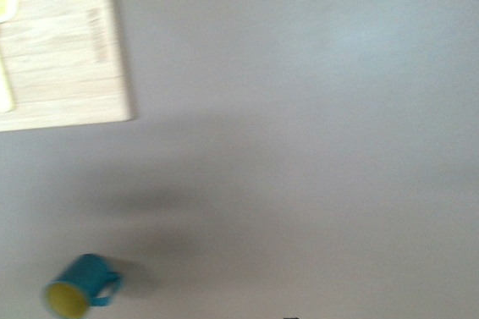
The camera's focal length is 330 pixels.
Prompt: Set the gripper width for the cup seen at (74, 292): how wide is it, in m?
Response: I'd estimate 0.082 meters.

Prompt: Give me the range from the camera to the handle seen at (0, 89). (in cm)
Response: That's 51.7 centimeters.

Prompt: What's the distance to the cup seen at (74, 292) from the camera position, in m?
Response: Maybe 0.539 meters.

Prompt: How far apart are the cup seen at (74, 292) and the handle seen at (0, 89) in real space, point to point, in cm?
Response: They're about 34.8 centimeters apart.

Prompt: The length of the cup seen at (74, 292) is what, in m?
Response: It's 0.120 meters long.

